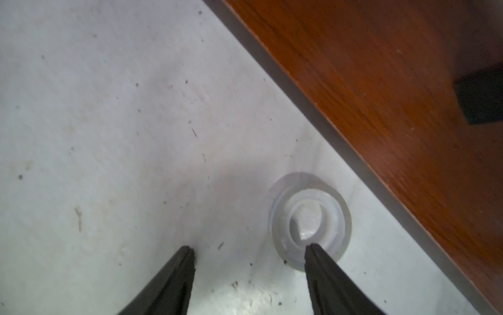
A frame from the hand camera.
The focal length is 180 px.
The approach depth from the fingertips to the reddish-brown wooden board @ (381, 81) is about 4.2 centimetres.
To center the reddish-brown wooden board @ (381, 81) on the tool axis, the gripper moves 7.3 centimetres right and 7.7 centimetres up.
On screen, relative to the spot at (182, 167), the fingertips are lower.
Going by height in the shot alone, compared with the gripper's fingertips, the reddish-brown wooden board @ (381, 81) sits higher.
